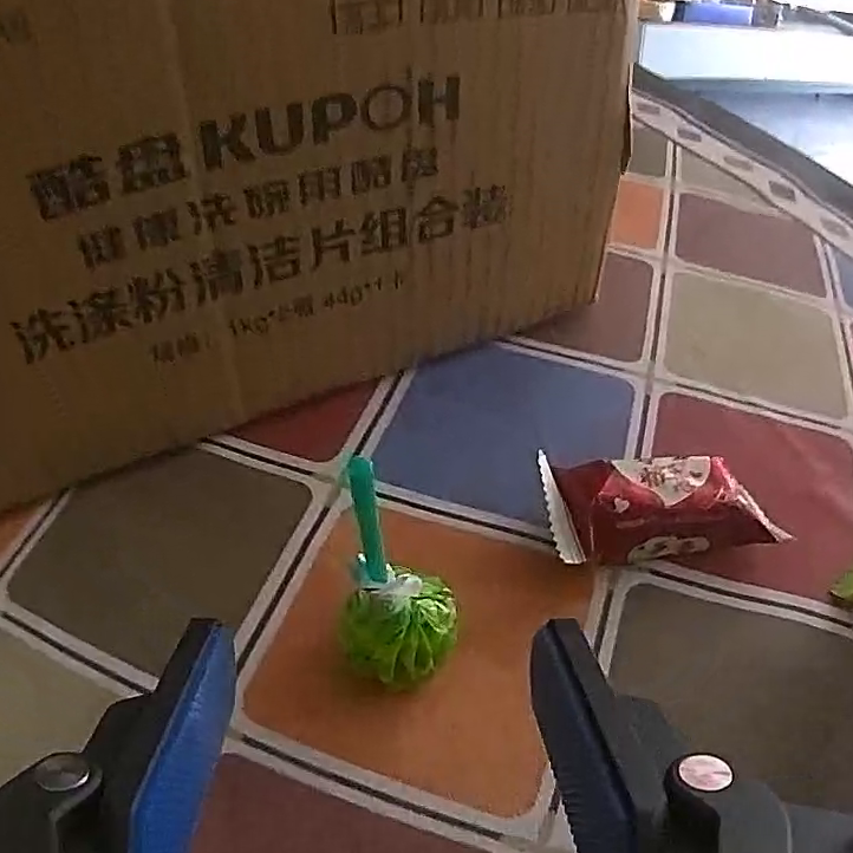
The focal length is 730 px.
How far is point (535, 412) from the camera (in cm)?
21.2
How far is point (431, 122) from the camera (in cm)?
16.4
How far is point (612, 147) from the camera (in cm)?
19.3
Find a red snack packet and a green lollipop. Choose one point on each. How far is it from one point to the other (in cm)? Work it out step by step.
Red snack packet: at (629, 507), depth ≈ 16.2 cm
Green lollipop: at (399, 614), depth ≈ 14.0 cm
Gap across the image ≈ 5.7 cm
Depth gap = 16.2 − 14.0 = 2.2 cm
Distance = √(gap across the image² + depth gap²) = √(5.7² + 2.2²) = 6.1 cm
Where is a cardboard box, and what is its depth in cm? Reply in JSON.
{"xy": [84, 188], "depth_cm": 13.9}
